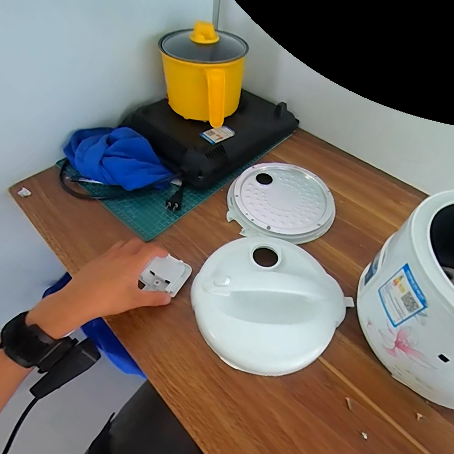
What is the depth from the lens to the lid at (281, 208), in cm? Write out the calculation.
Opposite edges: (227, 203), (334, 203)
Real size parallel to the image plane ≈ 20.2 cm
Size in pixels = 334 - 227 = 107 px
Focal length ≈ 290 px
Depth = focal length × real size / size in pixels = 290 × 20.2 / 107 = 54.7 cm
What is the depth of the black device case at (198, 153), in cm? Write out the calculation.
Opposite edges: (120, 125), (297, 125)
Real size parallel to the image plane ≈ 40.6 cm
Size in pixels = 297 - 120 = 177 px
Depth = focal length × real size / size in pixels = 290 × 40.6 / 177 = 66.5 cm
